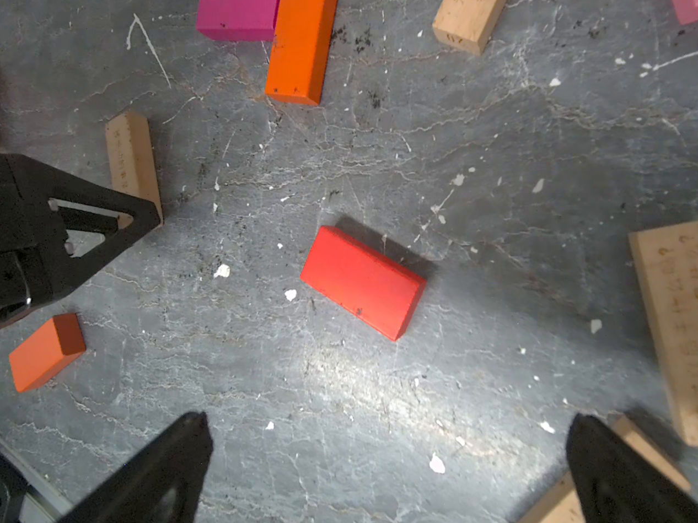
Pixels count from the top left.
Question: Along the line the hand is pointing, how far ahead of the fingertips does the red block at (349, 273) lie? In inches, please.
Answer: 3.6 inches

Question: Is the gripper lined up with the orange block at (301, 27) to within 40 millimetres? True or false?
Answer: False

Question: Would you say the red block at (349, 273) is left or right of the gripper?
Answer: Left

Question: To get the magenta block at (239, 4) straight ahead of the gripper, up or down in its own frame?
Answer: Up

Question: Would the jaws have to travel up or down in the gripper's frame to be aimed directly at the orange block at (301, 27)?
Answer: Up

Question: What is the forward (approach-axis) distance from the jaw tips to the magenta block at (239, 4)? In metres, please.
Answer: 0.185 metres

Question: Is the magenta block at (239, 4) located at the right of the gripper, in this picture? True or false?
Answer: False

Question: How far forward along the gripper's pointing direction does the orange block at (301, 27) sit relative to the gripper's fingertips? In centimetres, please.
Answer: 16.3 centimetres

